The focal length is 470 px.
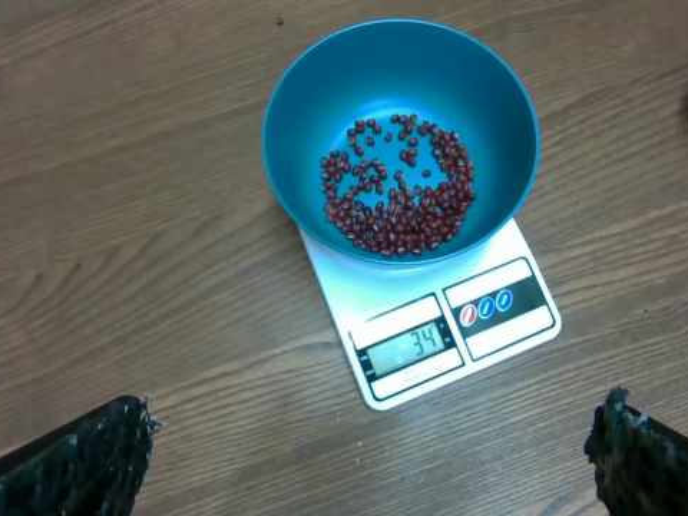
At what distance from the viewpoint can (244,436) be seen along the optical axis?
333 millimetres

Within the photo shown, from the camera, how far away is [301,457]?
326 mm

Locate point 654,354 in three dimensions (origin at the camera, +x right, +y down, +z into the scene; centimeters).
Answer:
(23.1, 7.2, 32.8)

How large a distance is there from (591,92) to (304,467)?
0.39 metres

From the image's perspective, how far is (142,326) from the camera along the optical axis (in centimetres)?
36.1

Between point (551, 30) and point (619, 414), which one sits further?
point (551, 30)

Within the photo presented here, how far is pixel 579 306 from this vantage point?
34.2 cm

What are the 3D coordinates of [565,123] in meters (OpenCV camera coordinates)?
(0.191, -0.115, 0.387)

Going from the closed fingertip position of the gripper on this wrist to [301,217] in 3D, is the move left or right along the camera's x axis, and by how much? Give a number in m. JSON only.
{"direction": "left", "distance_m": 0.031}

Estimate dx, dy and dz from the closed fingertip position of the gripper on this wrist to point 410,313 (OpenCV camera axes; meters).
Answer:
(0.042, 0.005, 0.233)

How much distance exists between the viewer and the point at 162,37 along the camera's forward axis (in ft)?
1.44

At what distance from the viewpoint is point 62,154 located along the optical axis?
1.344 feet

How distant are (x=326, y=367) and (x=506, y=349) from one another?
0.428ft

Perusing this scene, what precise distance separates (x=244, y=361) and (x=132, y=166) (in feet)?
0.63

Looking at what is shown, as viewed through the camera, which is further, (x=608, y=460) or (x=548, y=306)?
(x=548, y=306)

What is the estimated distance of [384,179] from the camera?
336 mm

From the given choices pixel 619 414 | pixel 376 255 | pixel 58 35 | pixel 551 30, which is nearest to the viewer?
pixel 619 414

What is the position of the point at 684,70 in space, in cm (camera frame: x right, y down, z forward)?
(30.7, -16.9, 39.5)

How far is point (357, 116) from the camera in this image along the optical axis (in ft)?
1.15

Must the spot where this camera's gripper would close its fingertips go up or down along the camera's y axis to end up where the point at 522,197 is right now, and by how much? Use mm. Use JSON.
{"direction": "up", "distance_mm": 69}

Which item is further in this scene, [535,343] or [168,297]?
[168,297]

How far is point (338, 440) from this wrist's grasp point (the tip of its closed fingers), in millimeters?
251

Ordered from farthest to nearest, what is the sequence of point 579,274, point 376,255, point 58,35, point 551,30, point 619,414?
1. point 58,35
2. point 551,30
3. point 579,274
4. point 376,255
5. point 619,414

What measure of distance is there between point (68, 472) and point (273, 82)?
39.0 cm

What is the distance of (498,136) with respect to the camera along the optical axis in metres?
0.32

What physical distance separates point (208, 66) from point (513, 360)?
0.36 m

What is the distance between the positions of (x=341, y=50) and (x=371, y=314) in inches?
7.08
